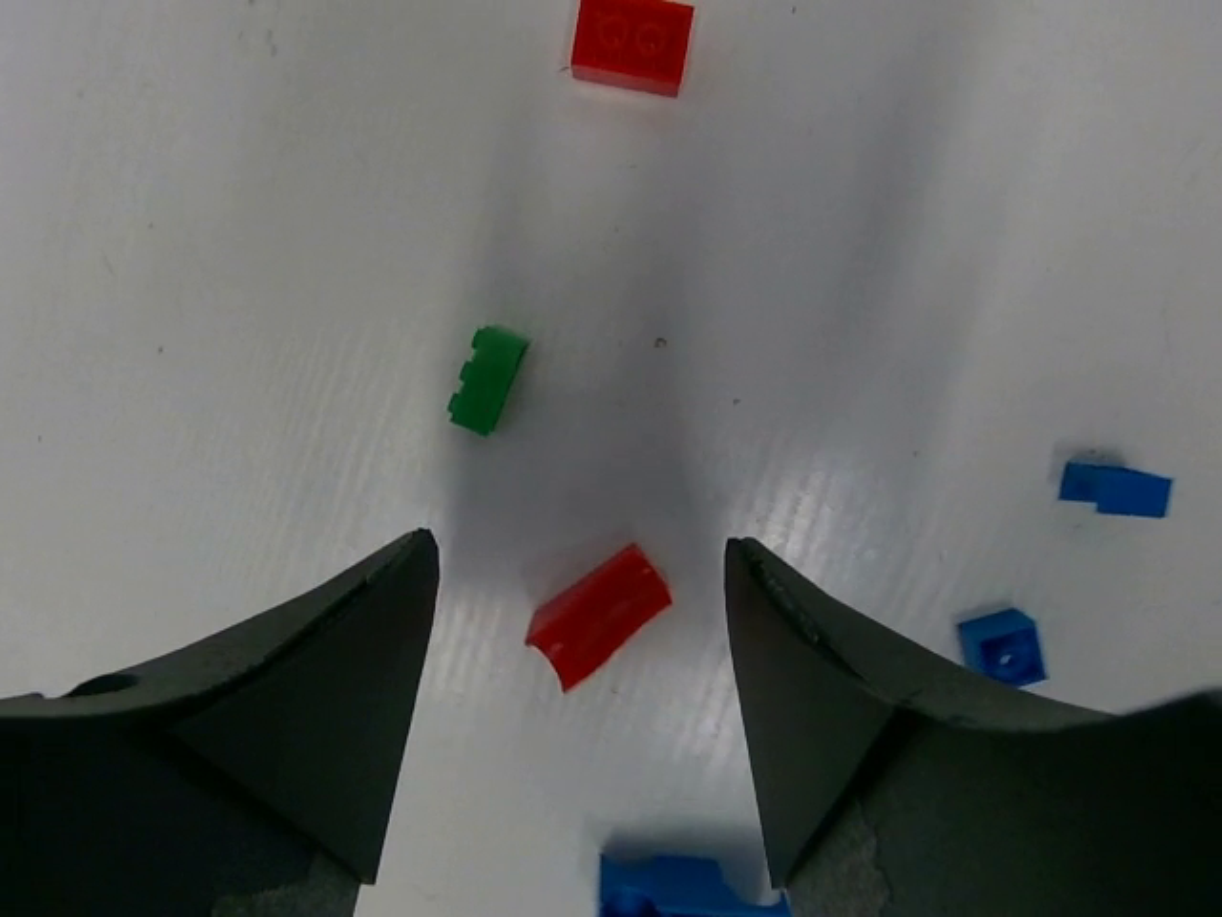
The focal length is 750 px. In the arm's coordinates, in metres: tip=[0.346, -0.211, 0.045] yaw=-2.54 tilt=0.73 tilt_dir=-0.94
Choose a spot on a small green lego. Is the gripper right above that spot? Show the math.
Small green lego: at (489, 371)
Going straight down, the gripper lands at: (589, 515)
Gap right in the picture ~ -0.022 m
Gap up in the picture ~ 0.035 m
Picture right, in the arm's axes = (cos(yaw), sin(yaw)) = (cos(-2.54), sin(-2.54)) = (-0.824, -0.566)
Picture up, in the arm's axes = (-sin(yaw), cos(yaw)) = (0.566, -0.824)
Move = gap right * picture right + gap up * picture up = -0.022 * (-0.824, -0.566) + 0.035 * (0.566, -0.824) = (0.038, -0.016) m
Goal = tip + move = (0.346, -0.211) + (0.038, -0.016) = (0.384, -0.227) m
Length of the move = sqrt(0.038**2 + (-0.016)**2) = 0.041 m
Lined up (within 0.02 m)? 0.041 >= 0.02, so no
